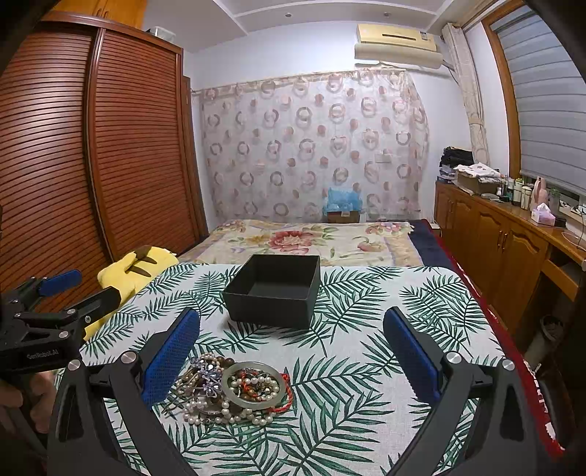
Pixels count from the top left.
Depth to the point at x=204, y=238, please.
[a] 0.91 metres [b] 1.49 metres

b

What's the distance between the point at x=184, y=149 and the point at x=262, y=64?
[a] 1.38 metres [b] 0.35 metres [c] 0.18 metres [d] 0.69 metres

a

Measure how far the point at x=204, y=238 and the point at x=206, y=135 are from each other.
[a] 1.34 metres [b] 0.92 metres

a

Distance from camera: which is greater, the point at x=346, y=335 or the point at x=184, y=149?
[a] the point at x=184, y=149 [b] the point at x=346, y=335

a

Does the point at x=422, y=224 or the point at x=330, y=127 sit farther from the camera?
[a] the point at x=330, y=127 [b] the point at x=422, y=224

a

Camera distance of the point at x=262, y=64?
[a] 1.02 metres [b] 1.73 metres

b

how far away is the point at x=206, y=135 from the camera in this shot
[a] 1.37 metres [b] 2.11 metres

b

